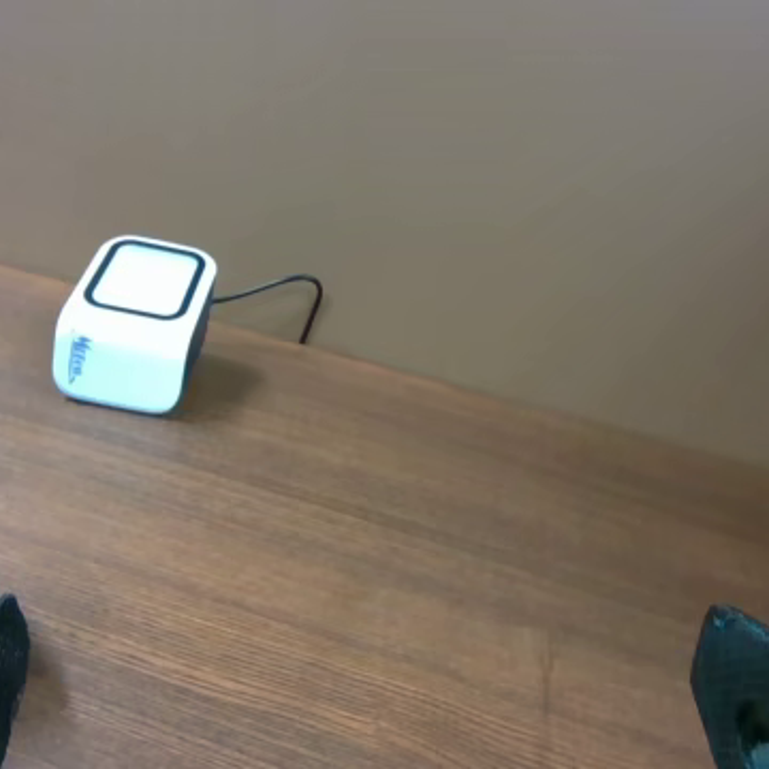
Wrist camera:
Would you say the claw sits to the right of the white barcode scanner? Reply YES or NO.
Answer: YES.
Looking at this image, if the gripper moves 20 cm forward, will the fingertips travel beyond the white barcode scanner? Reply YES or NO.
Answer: NO.
